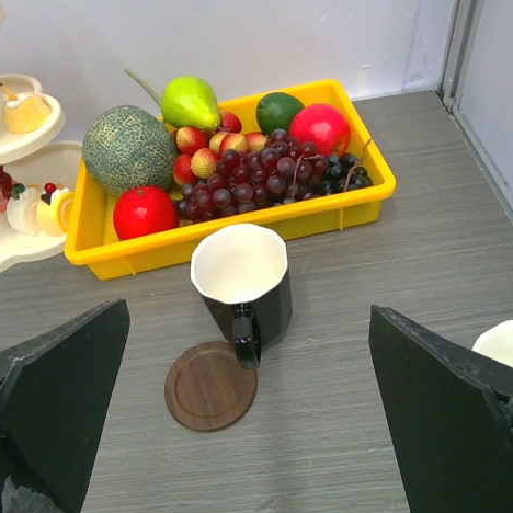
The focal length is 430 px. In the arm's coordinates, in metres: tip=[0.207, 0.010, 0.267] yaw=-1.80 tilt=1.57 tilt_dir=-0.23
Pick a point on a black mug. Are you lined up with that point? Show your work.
Black mug: pixel (241, 278)
Going straight down, the gripper lands at: (305, 487)
Offset right in the image ≈ -0.039 m
Offset up in the image ≈ 0.150 m
Image right, in the arm's axes = (cos(yaw), sin(yaw)) = (cos(-1.80), sin(-1.80)) = (-0.227, -0.974)
Image up, in the arm's axes = (-sin(yaw), cos(yaw)) = (0.974, -0.227)
Move = offset right · image right + offset up · image up = -0.039 · (-0.227, -0.974) + 0.150 · (0.974, -0.227) = (0.155, 0.004) m
Goal = tip + move = (0.207, 0.010) + (0.155, 0.004) = (0.362, 0.014) m
Length of the move = √(0.155² + 0.004²) = 0.155 m
Lined up (within 0.02 m)? 0.155 ≥ 0.02, so no
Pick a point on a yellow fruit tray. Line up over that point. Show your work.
Yellow fruit tray: pixel (351, 203)
Going straight down, the gripper lands at: (305, 487)
Offset right in the image ≈ 0.072 m
Offset up in the image ≈ 0.266 m
Image right, in the arm's axes = (cos(yaw), sin(yaw)) = (cos(-1.80), sin(-1.80)) = (-0.227, -0.974)
Image up, in the arm's axes = (-sin(yaw), cos(yaw)) = (0.974, -0.227)
Move = offset right · image right + offset up · image up = 0.072 · (-0.227, -0.974) + 0.266 · (0.974, -0.227) = (0.243, -0.131) m
Goal = tip + move = (0.207, 0.010) + (0.243, -0.131) = (0.450, -0.121) m
Length of the move = √(0.243² + (-0.131)²) = 0.276 m
Lined up already (within 0.02 m)? 0.276 ≥ 0.02, so no
